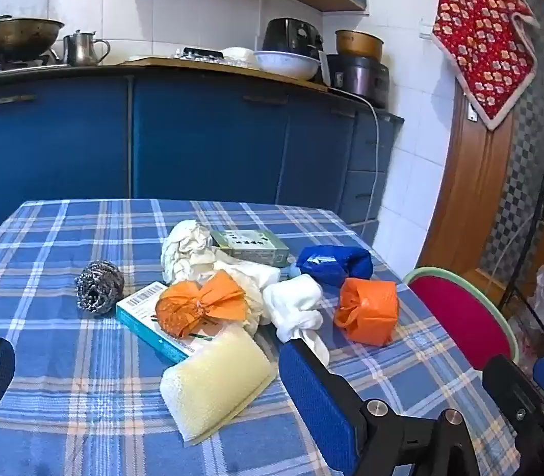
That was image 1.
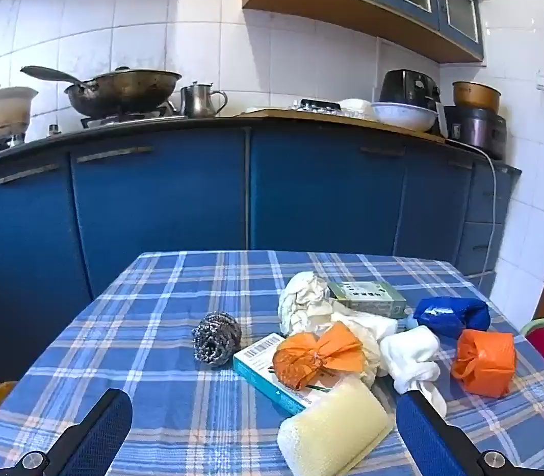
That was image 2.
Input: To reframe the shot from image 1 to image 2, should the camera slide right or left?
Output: Left.
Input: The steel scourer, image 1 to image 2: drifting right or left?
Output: Right.
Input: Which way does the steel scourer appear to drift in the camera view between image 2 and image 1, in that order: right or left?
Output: Left.
